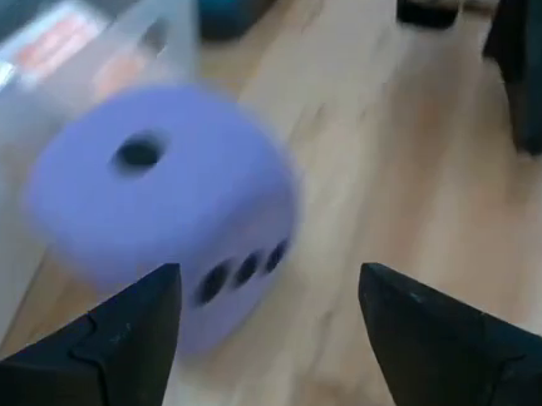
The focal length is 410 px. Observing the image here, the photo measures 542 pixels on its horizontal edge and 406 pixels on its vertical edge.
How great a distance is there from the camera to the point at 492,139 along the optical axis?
0.24 m

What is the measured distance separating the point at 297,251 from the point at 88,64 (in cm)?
13.2

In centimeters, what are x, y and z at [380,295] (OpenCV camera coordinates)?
(2.5, 2.1, 9.6)

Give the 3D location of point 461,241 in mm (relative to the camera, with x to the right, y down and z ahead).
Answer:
(90, 18, 200)

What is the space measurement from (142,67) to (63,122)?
55mm

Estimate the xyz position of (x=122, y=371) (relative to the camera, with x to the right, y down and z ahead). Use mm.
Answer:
(-24, 27, 63)

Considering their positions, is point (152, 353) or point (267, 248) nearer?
point (152, 353)

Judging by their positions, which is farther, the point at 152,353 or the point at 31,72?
the point at 31,72

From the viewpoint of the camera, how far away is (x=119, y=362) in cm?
6.2

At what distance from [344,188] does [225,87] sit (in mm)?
115

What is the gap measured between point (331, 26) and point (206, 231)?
24.6 centimetres

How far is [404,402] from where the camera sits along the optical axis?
0.284ft

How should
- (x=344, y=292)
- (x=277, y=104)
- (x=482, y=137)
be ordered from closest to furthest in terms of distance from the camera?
(x=344, y=292) < (x=482, y=137) < (x=277, y=104)

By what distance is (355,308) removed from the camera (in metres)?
0.18

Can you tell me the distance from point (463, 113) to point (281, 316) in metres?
0.17

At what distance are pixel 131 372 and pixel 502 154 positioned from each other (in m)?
0.23

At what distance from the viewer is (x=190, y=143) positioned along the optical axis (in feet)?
0.45

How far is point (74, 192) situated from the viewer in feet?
0.42

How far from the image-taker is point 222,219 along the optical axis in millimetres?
124

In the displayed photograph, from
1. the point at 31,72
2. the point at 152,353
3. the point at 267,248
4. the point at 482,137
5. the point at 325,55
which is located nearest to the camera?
the point at 152,353

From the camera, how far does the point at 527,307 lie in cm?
17.9

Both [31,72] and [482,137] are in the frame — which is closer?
[31,72]

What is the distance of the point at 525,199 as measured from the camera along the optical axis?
212 mm
